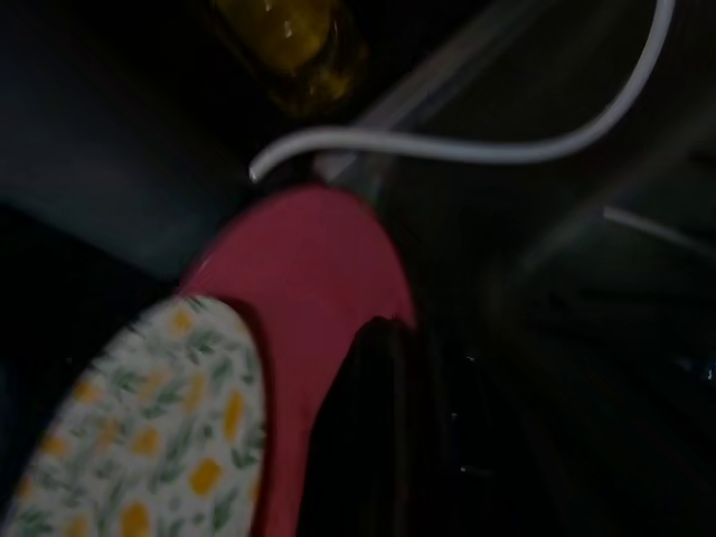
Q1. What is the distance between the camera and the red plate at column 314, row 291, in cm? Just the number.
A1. 17.0

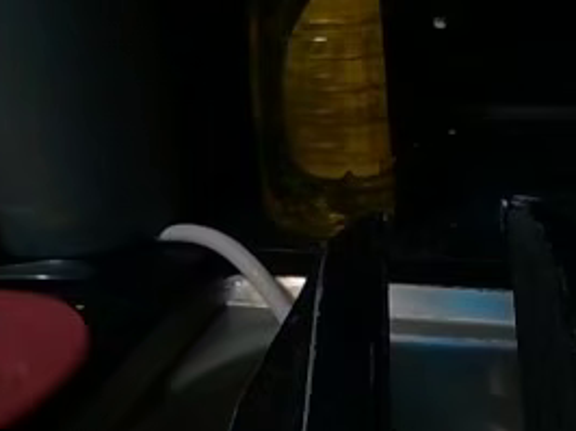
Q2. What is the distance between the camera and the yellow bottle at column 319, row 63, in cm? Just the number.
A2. 46.5

